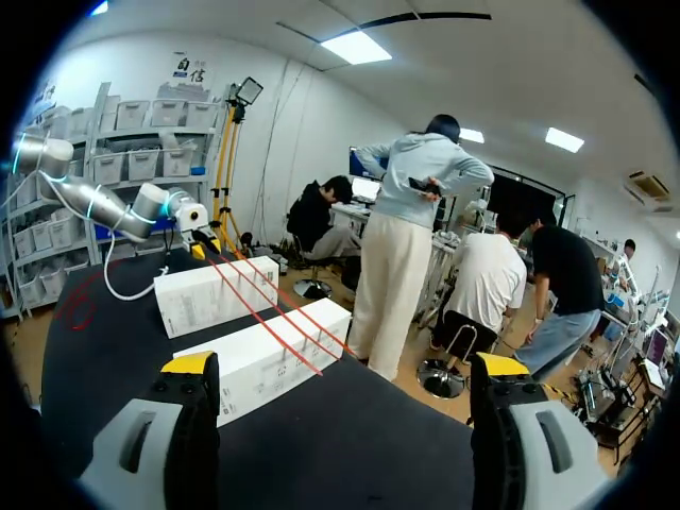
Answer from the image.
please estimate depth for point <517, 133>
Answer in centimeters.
approx. 235.6 centimeters
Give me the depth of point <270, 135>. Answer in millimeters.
approx. 2319 millimeters
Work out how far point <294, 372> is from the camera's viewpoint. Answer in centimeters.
approx. 30.5 centimeters
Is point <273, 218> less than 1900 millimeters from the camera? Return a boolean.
false
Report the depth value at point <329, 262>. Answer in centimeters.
approx. 190.3 centimeters
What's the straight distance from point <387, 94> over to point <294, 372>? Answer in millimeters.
approx. 3928 millimeters
